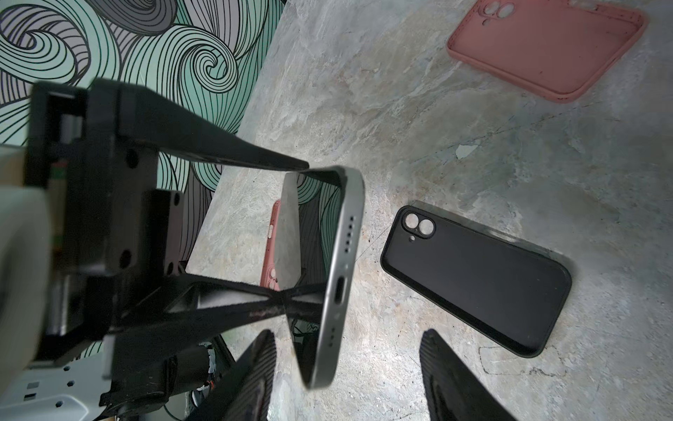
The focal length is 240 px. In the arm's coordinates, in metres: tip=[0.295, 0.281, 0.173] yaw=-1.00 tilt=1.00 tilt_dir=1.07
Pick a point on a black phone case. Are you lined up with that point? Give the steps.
Black phone case: pixel (496, 284)
Going straight down, the gripper lands at: (453, 319)
Error right in the picture ≈ 0.040 m
Error up in the picture ≈ 0.027 m
Picture right, in the arm's axes = (cos(yaw), sin(yaw)) = (cos(-1.00), sin(-1.00)) = (0.540, -0.841)
Picture up, in the arm's axes = (-sin(yaw), cos(yaw)) = (0.841, 0.540)
Move = error right × picture right + error up × picture up = 0.040 × (0.540, -0.841) + 0.027 × (0.841, 0.540) = (0.044, -0.019) m
New position = tip + move = (0.295, 0.281) + (0.044, -0.019) = (0.339, 0.262) m
Length of the move = √(0.044² + (-0.019)²) = 0.048 m
Lined up (within 0.02 m)? 0.048 ≥ 0.02, so no
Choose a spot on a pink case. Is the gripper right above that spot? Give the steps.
Pink case: pixel (548, 48)
Going straight down, the gripper lands at: (453, 319)
Error right in the picture ≈ 0.122 m
Error up in the picture ≈ 0.220 m
Picture right, in the arm's axes = (cos(yaw), sin(yaw)) = (cos(-1.00), sin(-1.00)) = (0.540, -0.841)
Picture up, in the arm's axes = (-sin(yaw), cos(yaw)) = (0.841, 0.540)
Move = error right × picture right + error up × picture up = 0.122 × (0.540, -0.841) + 0.220 × (0.841, 0.540) = (0.251, 0.016) m
New position = tip + move = (0.295, 0.281) + (0.251, 0.016) = (0.546, 0.297) m
Length of the move = √(0.251² + 0.016²) = 0.252 m
Lined up (within 0.02 m)? 0.252 ≥ 0.02, so no
